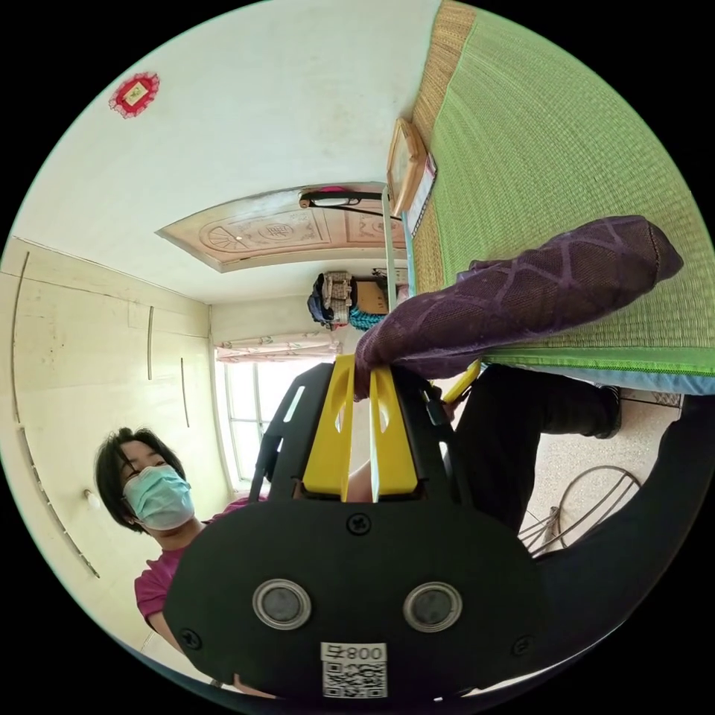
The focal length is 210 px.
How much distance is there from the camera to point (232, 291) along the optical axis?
3.115 metres

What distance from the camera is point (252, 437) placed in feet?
13.786

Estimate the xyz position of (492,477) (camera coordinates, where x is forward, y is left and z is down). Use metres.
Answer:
(0.339, -0.264, 0.227)

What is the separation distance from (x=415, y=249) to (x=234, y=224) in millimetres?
1721

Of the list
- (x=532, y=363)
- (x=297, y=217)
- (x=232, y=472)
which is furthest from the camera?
(x=232, y=472)

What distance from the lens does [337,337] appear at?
3643 mm

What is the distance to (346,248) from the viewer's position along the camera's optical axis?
92.10 inches

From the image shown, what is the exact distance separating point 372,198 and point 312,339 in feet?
8.648

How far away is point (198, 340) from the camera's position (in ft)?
11.232

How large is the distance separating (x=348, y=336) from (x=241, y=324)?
2.087 meters

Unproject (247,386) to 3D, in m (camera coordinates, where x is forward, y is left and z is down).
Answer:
(4.089, 2.437, 0.488)

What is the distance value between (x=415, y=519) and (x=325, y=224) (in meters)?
2.230

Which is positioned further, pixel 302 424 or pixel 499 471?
pixel 499 471

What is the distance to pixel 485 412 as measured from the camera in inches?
16.72

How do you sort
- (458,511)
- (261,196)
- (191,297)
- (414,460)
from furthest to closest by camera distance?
(191,297) → (261,196) → (414,460) → (458,511)

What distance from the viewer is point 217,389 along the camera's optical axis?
3848 mm

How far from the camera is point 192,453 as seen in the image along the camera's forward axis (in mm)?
3092

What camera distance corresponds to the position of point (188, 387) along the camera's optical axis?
10.419ft

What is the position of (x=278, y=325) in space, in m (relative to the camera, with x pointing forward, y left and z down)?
(3.614, 1.525, -0.706)

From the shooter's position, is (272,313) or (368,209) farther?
(272,313)

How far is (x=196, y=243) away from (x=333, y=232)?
1542mm

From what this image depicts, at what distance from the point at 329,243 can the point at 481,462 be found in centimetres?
251.6

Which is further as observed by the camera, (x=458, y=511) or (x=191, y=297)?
(x=191, y=297)
